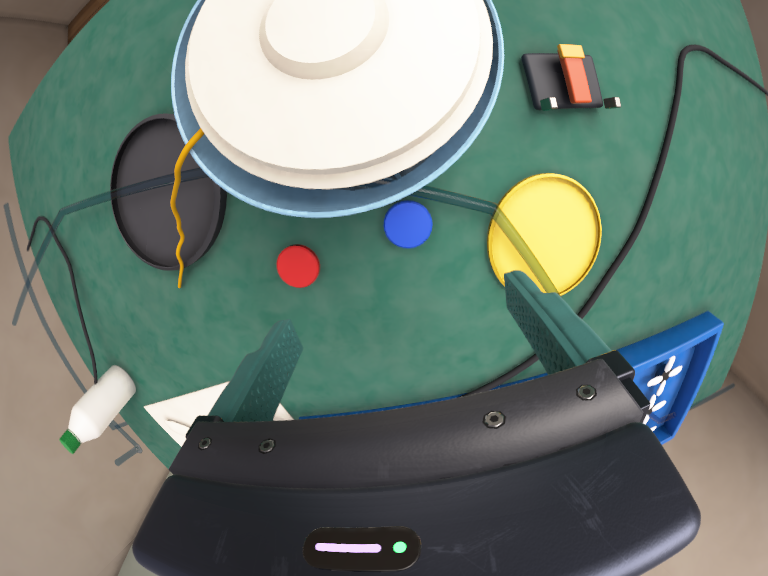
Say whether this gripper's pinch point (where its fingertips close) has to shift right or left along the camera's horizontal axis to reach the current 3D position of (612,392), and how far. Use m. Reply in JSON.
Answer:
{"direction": "right", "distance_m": 0.040}

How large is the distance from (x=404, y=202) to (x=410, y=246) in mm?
56

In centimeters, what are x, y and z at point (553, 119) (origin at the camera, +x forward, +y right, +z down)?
(30.4, 21.6, -21.5)

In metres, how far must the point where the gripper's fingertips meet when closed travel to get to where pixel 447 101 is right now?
0.128

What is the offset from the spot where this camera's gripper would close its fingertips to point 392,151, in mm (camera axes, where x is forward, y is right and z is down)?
(16, -2, -94)

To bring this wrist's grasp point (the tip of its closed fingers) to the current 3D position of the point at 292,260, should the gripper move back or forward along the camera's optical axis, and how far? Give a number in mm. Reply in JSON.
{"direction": "forward", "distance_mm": 236}

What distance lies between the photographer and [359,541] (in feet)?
0.117

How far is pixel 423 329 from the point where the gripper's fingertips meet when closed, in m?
0.292

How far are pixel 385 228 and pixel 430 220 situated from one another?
0.056 m

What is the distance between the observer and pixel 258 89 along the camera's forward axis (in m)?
0.147

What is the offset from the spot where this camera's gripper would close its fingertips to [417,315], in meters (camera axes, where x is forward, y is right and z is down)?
(0.274, 0.041, 0.026)

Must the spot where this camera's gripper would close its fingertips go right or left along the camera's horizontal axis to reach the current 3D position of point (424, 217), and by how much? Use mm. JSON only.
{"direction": "right", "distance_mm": 42}

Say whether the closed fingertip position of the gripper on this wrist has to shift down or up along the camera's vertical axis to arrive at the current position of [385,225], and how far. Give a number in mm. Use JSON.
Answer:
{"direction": "up", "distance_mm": 89}

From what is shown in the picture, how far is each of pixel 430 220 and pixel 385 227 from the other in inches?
2.19

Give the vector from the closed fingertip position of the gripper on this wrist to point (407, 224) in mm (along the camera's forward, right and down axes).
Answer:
(212, 22, -90)

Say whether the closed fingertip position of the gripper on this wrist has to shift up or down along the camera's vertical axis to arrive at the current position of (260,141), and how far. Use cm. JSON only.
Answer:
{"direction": "up", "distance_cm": 10.4}

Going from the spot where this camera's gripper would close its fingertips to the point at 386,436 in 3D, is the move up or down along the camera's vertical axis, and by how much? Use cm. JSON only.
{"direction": "down", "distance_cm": 1.7}

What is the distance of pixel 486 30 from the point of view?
14.3 centimetres

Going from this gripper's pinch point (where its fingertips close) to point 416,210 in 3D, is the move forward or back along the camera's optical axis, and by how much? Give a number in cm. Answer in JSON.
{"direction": "forward", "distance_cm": 20.4}

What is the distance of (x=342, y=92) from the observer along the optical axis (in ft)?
0.492
